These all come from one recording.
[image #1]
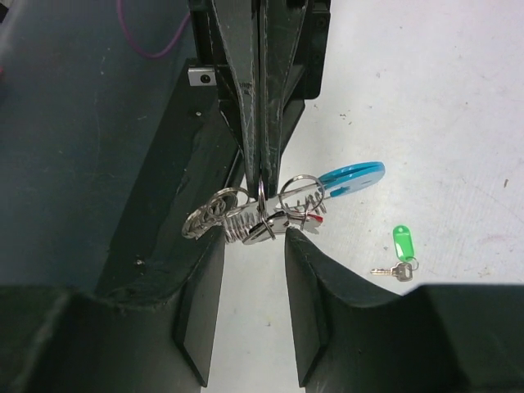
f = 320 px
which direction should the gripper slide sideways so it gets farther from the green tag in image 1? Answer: left
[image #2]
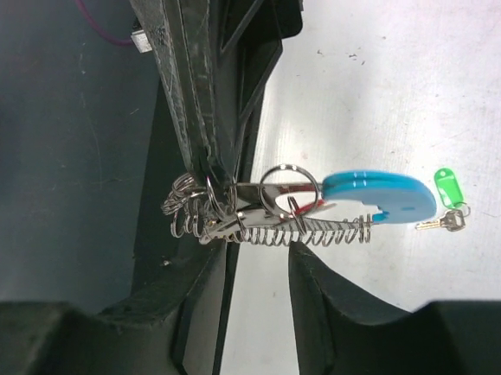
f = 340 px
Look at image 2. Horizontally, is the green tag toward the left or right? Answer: right
